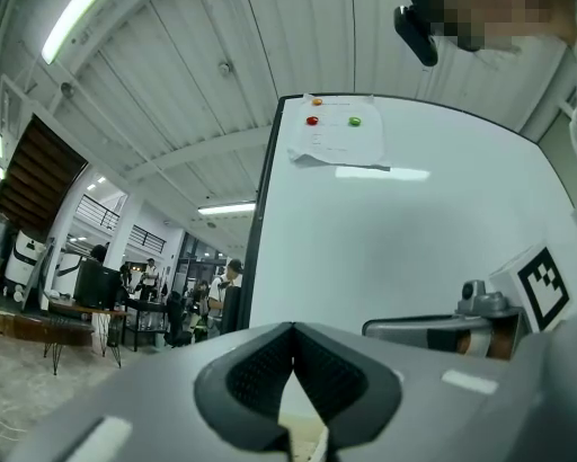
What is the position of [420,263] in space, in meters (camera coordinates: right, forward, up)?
(0.188, 0.201, -0.044)

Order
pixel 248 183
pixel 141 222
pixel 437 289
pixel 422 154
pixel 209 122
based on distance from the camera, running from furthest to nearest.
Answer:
pixel 141 222 > pixel 248 183 > pixel 209 122 > pixel 422 154 > pixel 437 289

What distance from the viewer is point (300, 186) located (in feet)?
0.942

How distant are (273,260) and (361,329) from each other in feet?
0.504

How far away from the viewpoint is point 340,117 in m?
0.327

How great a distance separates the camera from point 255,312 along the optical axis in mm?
217

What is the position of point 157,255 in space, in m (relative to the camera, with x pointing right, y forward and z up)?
(-2.838, 3.150, -0.485)

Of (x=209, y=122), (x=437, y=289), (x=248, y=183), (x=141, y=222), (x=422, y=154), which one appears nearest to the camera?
(x=437, y=289)

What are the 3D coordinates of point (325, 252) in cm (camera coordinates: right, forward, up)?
(5.2, 23.6, -3.1)

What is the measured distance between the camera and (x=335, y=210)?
25.9 cm

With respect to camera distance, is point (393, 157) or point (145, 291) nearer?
point (393, 157)

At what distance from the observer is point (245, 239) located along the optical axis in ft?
9.505

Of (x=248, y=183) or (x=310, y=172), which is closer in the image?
(x=310, y=172)

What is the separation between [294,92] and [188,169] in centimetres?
152.9

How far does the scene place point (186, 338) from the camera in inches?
76.79

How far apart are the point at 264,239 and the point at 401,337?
0.214 meters

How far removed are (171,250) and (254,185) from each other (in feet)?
7.893

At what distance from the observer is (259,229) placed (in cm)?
27.0

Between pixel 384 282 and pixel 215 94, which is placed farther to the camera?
pixel 215 94

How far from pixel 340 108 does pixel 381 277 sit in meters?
0.365

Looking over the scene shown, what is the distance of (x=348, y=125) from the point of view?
316 mm

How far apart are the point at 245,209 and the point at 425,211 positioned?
217.6cm

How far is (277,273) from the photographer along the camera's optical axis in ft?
0.772
